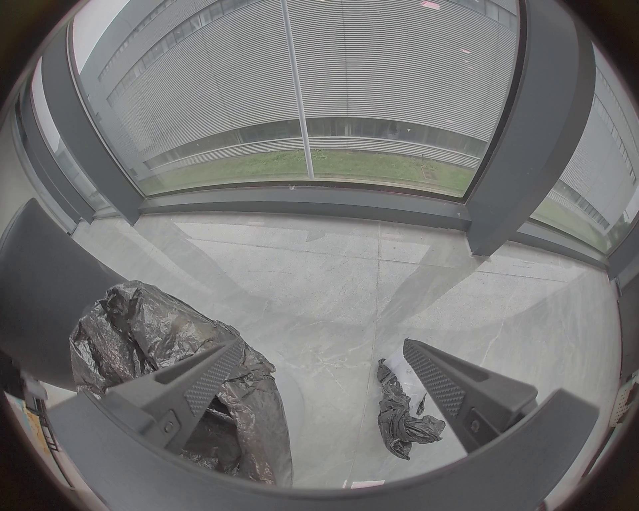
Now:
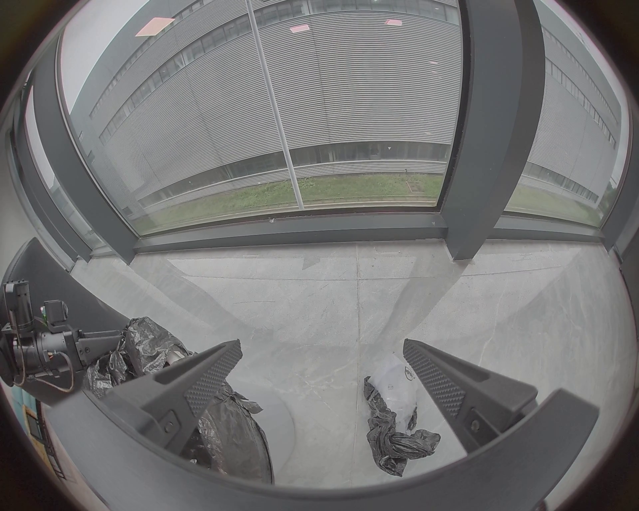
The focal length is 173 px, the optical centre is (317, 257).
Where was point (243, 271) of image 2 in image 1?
[257, 239]
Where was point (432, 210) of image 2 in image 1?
[458, 200]
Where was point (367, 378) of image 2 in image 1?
[382, 360]
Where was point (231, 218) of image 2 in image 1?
[246, 181]
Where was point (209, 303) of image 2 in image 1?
[219, 270]
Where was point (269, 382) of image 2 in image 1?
[281, 357]
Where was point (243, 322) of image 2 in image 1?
[255, 293]
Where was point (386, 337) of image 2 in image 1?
[402, 321]
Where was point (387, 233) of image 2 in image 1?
[412, 217]
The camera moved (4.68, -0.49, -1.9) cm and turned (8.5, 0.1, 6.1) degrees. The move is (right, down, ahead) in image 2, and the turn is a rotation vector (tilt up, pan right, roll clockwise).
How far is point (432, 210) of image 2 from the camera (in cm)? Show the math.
Same point in image 1: (458, 200)
Lens distortion: too large to triangulate
Depth: about 41.8 cm
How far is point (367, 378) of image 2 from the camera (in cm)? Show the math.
Same point in image 1: (382, 360)
Lens distortion: too large to triangulate
Depth: about 26.0 cm
